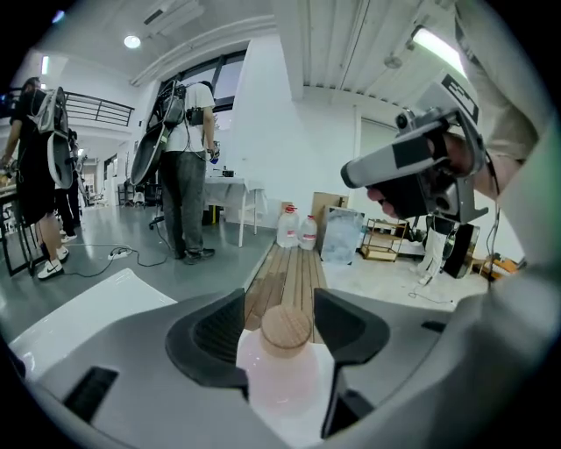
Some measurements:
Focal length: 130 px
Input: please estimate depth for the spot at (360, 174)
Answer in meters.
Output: 0.106
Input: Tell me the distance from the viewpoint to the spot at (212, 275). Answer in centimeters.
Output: 94.9
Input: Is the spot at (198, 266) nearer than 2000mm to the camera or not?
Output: Yes.
